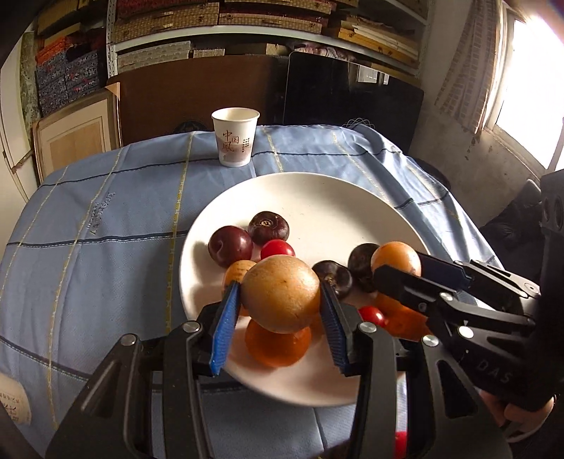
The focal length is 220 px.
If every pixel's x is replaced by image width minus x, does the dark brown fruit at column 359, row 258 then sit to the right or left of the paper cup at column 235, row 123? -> left
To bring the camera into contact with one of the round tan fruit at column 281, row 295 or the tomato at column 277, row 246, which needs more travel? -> the tomato
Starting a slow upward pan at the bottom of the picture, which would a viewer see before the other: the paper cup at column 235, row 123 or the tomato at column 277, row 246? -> the tomato
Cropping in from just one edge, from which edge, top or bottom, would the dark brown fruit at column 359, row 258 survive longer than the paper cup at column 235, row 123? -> top
